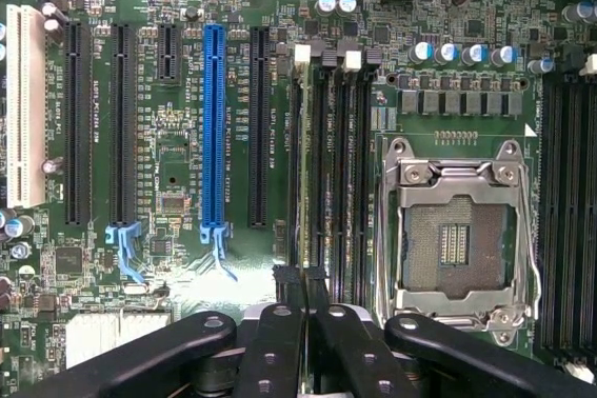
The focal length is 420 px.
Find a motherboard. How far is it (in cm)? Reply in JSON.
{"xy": [203, 114], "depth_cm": 18.8}
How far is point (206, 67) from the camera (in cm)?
18.4
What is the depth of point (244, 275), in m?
0.197
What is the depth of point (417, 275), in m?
0.199
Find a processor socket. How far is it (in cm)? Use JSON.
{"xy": [454, 229], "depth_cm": 20.0}
